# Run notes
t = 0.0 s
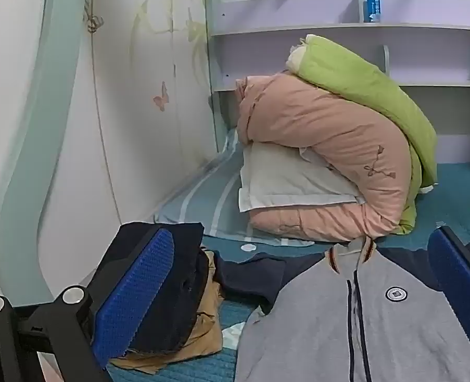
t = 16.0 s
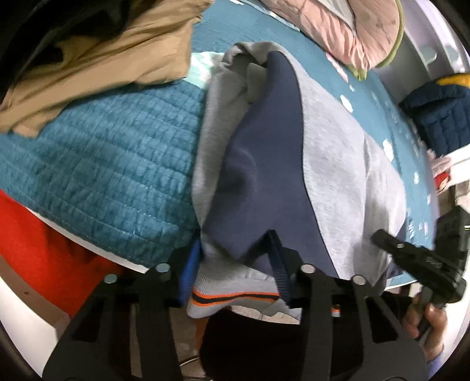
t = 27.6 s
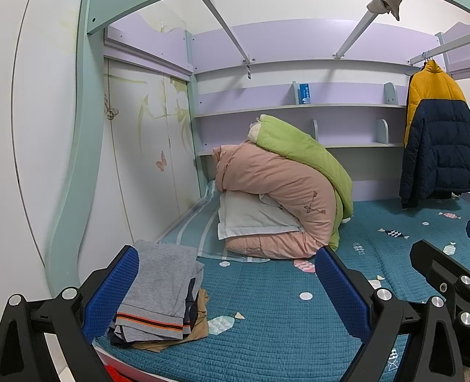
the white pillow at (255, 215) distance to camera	868 mm
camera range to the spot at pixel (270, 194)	865 mm
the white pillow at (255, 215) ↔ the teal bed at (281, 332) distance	465 mm
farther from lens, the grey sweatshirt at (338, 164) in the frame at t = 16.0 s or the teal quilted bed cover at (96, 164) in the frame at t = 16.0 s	the grey sweatshirt
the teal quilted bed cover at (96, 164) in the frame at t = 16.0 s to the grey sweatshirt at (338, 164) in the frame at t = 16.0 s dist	202 mm
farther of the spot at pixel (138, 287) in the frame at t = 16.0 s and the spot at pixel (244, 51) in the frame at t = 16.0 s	the spot at pixel (244, 51) in the frame at t = 16.0 s
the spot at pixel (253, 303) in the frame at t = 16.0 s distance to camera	127 mm
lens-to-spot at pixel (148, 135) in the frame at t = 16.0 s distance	116 mm
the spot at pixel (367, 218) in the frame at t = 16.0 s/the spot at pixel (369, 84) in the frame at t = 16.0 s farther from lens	the spot at pixel (369, 84) in the frame at t = 16.0 s
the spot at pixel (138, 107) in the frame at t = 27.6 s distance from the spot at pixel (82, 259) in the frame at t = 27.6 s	623 mm
